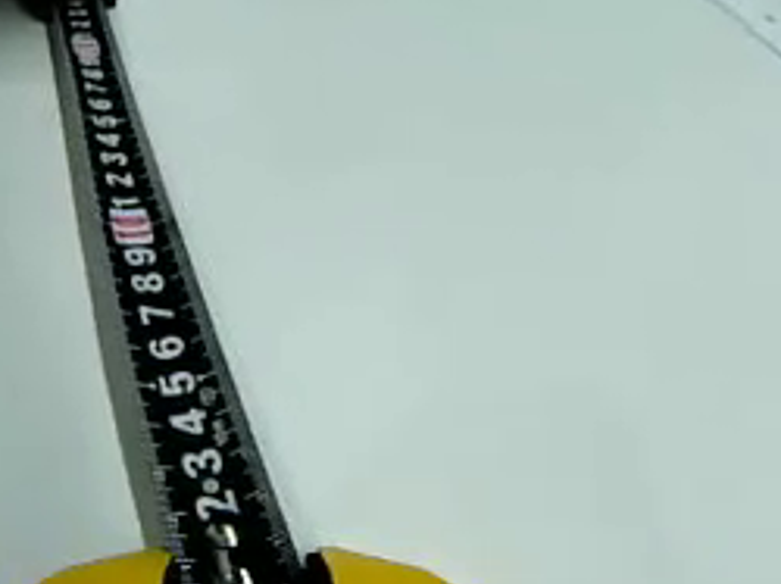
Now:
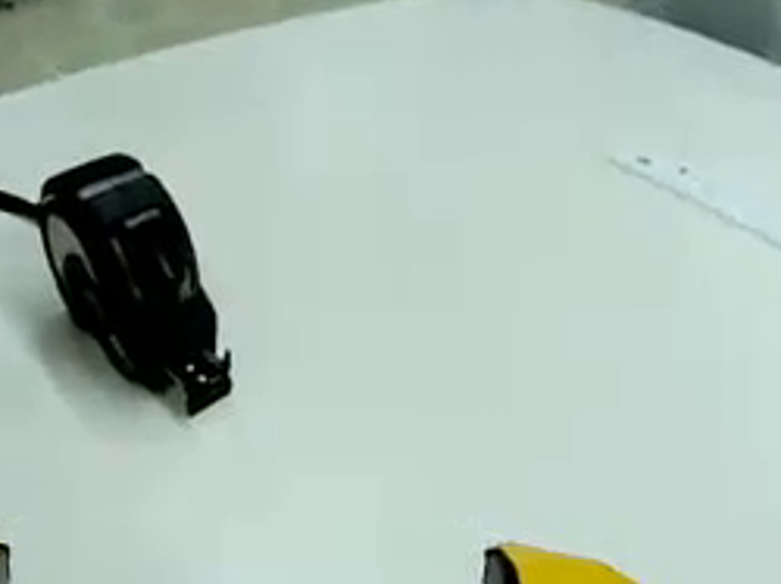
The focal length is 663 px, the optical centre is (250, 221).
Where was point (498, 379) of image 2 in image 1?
[406, 89]
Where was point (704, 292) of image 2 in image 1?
[732, 120]
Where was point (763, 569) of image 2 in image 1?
[645, 450]
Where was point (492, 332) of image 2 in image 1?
[431, 51]
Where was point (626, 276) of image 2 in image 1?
[637, 65]
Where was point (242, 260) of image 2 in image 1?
out of view
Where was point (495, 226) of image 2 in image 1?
out of view
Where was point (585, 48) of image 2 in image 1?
out of view
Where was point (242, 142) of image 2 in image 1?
out of view
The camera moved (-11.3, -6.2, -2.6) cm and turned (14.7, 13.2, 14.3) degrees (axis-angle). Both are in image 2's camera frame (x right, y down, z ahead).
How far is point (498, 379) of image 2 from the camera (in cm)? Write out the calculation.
In image 1: (406, 89)
Lens distortion: too large to triangulate
Depth ≈ 27.2 cm
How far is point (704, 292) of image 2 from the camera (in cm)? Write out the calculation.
In image 1: (732, 120)
Lens distortion: too large to triangulate
Depth ≈ 31.0 cm
